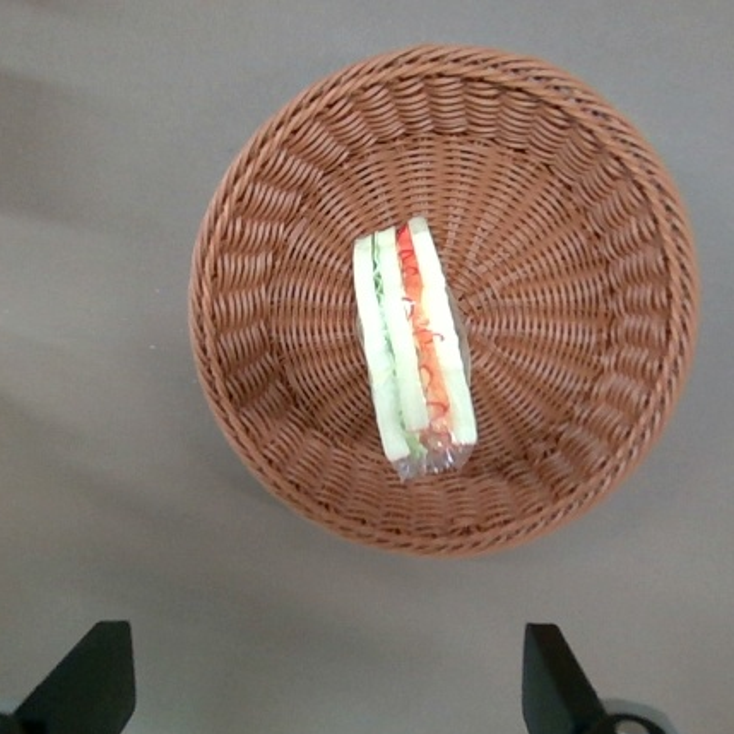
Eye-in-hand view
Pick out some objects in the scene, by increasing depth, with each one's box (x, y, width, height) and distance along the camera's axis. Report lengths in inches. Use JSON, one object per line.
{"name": "wrapped sandwich", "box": [354, 217, 123, 264], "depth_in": 13.2}
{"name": "brown wicker basket", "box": [190, 46, 508, 510], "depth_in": 16.1}

